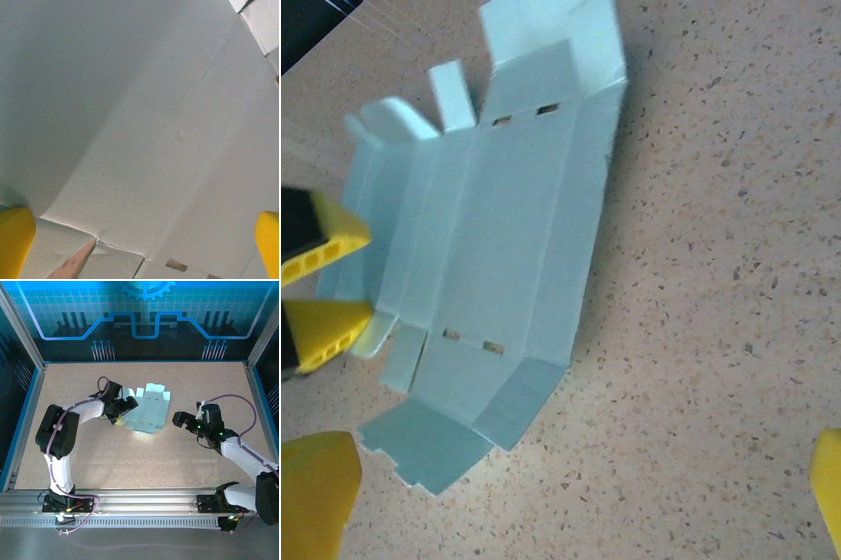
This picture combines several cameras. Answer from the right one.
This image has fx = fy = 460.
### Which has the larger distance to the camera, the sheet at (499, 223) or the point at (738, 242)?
The sheet at (499, 223).

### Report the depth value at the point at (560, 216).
Approximately 25.4 centimeters.

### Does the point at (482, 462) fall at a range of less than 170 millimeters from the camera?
Nope.

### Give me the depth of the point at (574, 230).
Approximately 24.3 centimeters.

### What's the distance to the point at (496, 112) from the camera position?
Approximately 31.6 centimeters.

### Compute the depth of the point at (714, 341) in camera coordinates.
Approximately 19.1 centimeters.

